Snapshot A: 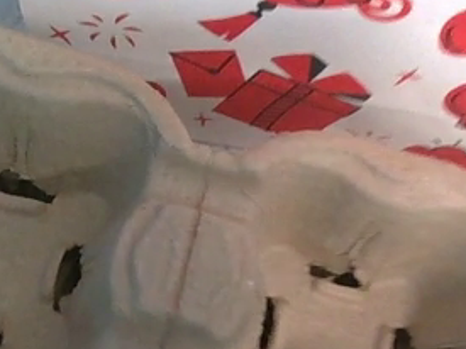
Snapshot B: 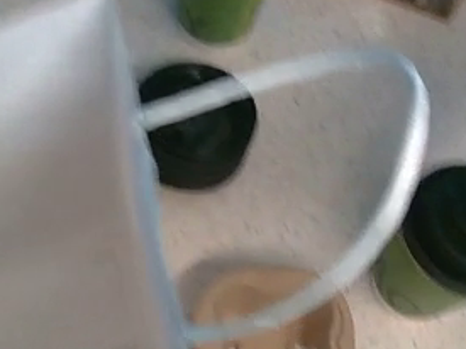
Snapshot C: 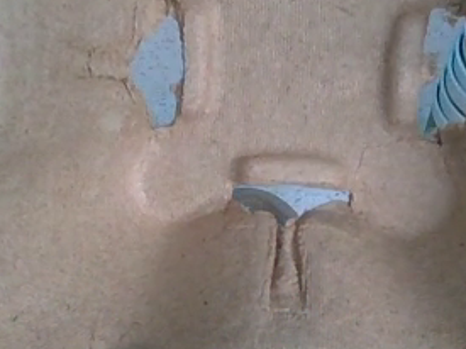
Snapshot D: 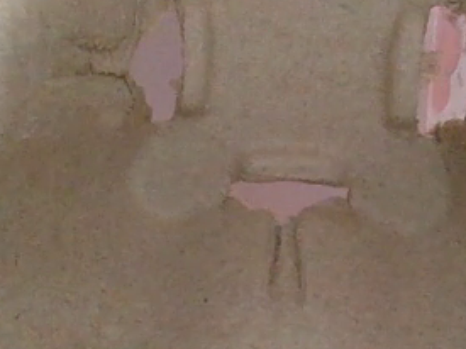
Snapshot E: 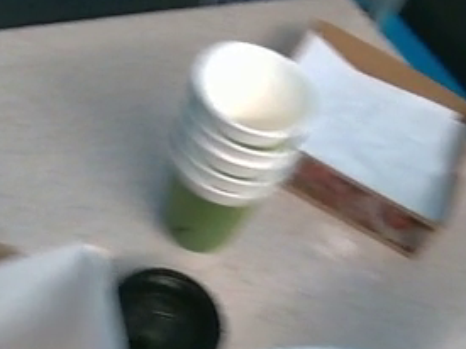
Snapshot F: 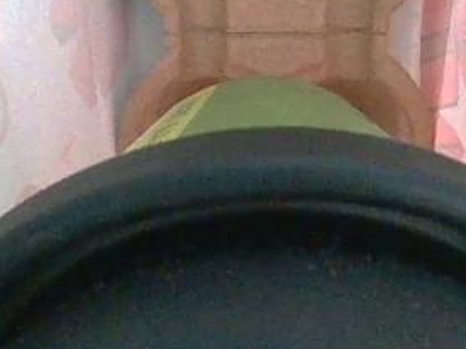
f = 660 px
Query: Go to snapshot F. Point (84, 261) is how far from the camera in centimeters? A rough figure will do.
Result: 7
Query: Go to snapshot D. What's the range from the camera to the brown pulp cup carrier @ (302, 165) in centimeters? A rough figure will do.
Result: 11
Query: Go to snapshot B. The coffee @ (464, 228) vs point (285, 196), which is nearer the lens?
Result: coffee @ (464, 228)
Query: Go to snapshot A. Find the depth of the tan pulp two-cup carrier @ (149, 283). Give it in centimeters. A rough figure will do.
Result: 17
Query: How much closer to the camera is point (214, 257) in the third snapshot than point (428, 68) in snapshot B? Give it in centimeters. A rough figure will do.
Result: 50
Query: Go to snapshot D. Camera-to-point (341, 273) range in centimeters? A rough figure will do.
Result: 10
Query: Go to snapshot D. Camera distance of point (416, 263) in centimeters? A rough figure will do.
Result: 10
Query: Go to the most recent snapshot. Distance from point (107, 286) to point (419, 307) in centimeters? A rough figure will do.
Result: 3
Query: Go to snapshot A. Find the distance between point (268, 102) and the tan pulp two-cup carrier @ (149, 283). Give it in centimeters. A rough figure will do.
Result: 12
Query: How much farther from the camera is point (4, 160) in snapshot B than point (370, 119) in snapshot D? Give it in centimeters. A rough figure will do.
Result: 18
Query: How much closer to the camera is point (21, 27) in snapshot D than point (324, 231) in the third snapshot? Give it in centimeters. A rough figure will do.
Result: 2
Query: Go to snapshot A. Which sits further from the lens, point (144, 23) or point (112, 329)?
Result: point (144, 23)
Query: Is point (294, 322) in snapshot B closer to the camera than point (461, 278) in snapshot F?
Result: nope
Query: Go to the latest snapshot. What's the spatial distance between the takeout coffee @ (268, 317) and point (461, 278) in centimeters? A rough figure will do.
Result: 2
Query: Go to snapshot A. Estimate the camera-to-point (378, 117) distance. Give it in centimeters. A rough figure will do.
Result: 27
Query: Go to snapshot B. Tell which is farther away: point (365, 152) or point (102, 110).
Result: point (365, 152)
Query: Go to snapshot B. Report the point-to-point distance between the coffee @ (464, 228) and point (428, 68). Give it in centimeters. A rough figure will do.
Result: 25
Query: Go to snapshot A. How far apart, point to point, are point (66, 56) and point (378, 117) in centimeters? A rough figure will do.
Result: 13
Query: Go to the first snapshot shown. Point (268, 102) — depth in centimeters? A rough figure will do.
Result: 27
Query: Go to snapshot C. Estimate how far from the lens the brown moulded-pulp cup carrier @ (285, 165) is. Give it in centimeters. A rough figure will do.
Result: 11
